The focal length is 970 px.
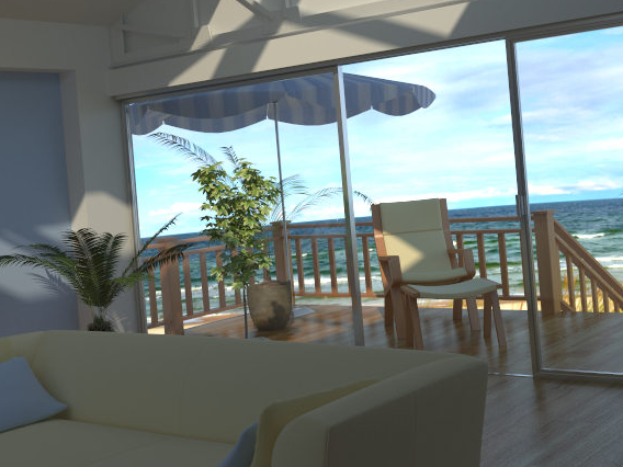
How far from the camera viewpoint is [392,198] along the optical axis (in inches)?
500

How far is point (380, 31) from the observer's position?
235 inches

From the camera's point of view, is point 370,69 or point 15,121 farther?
point 370,69

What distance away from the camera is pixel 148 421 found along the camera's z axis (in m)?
3.94

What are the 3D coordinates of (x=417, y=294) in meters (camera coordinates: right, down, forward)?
(0.71, 0.40, 6.51)

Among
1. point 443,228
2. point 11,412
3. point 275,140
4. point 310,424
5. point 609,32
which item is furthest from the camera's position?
point 443,228

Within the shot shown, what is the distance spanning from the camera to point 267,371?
3.62 metres

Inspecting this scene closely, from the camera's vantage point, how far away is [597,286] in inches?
210

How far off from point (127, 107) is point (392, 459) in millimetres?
5437

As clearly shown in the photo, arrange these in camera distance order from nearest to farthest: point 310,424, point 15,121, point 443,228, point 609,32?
point 310,424
point 609,32
point 15,121
point 443,228

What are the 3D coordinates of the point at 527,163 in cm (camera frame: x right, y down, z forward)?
(124, -40, 551)

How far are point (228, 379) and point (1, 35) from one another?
4.23m

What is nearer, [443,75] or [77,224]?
[77,224]

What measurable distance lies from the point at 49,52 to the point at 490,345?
12.6 ft

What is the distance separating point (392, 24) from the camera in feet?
19.4

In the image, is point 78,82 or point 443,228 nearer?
point 78,82

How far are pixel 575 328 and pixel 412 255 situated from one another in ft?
8.14

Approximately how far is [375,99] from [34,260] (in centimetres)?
290

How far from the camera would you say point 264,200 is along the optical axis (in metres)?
6.90

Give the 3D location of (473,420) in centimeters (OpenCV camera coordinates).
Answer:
(53, 61, 320)

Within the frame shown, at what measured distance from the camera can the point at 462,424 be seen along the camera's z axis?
3.14 meters

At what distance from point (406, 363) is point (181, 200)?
4402 millimetres

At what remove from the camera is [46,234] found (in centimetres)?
746
